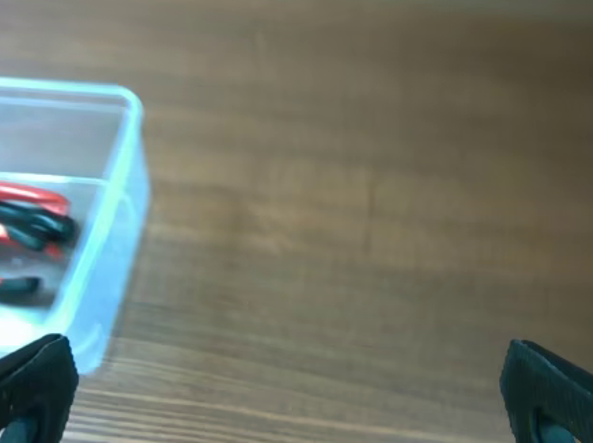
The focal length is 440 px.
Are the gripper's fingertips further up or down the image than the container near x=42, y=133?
down
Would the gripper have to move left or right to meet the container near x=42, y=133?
left
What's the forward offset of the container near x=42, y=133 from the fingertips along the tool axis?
257mm
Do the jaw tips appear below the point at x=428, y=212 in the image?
yes
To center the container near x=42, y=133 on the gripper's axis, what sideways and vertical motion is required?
left 192mm / down 25mm
